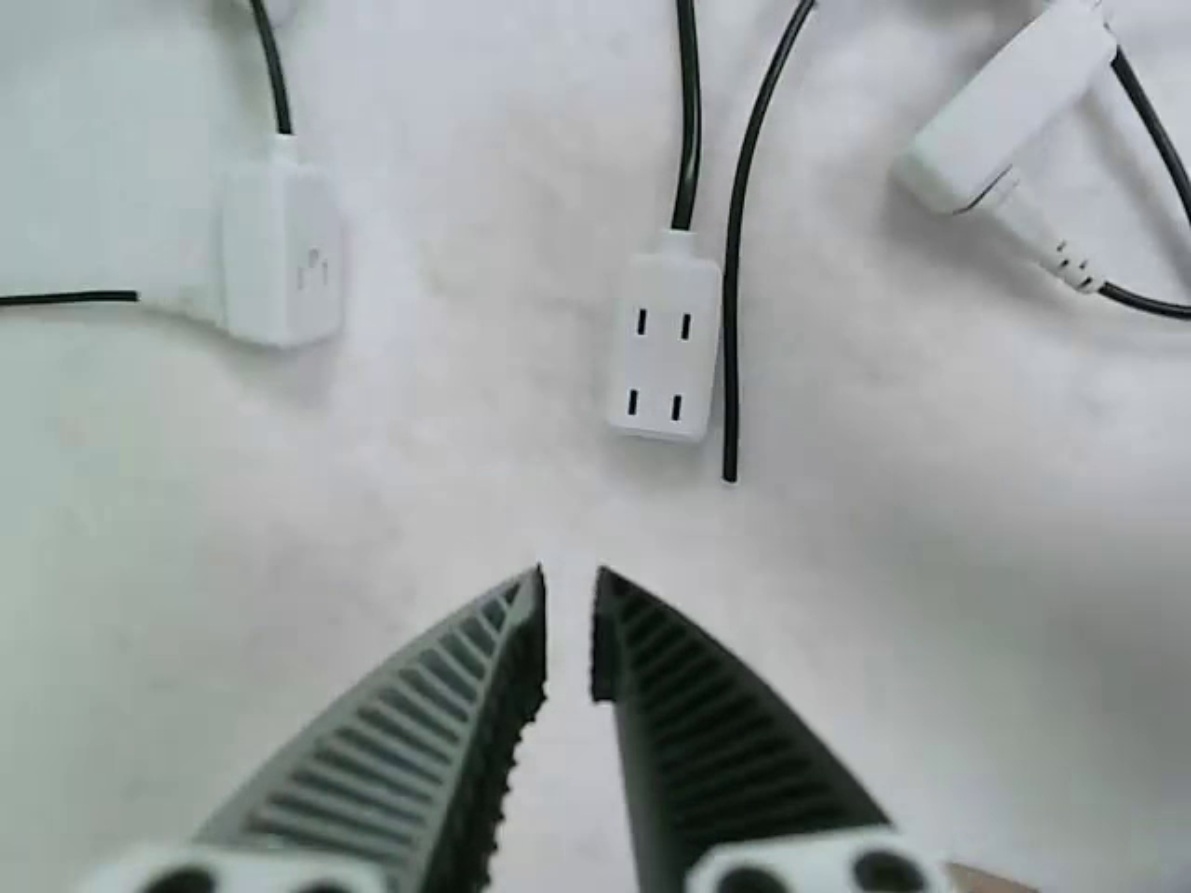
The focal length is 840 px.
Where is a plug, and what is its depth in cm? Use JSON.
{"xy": [667, 315], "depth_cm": 22.3}
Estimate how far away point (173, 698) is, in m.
0.27
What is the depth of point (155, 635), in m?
0.26
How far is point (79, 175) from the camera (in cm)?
23.1
